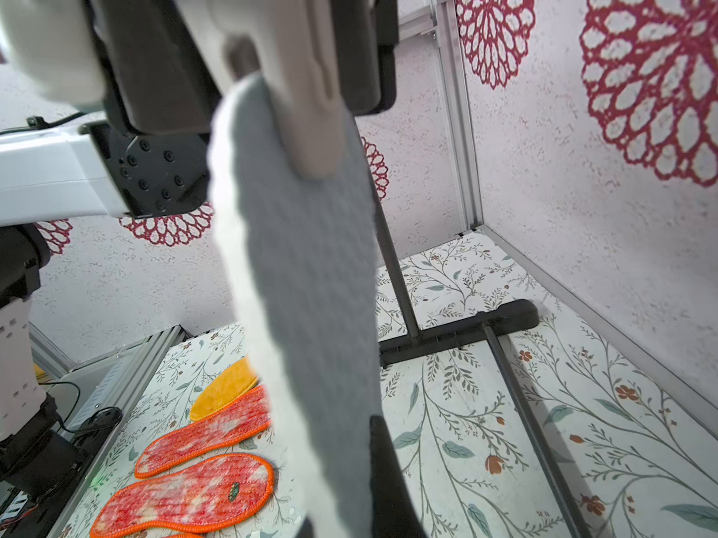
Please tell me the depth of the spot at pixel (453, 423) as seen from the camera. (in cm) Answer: Maybe 33.3 centimeters.
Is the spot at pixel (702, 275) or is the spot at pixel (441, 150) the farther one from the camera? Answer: The spot at pixel (441, 150) is the more distant one.
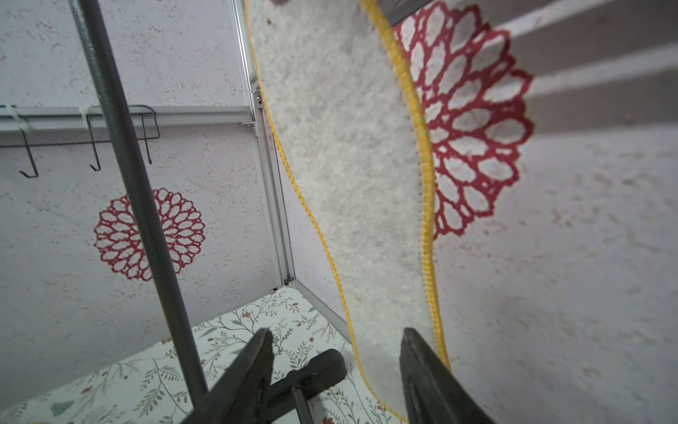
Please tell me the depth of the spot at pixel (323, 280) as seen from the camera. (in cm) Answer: Maybe 48.0 centimeters.
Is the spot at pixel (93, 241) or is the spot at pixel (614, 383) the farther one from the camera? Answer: The spot at pixel (93, 241) is the more distant one.
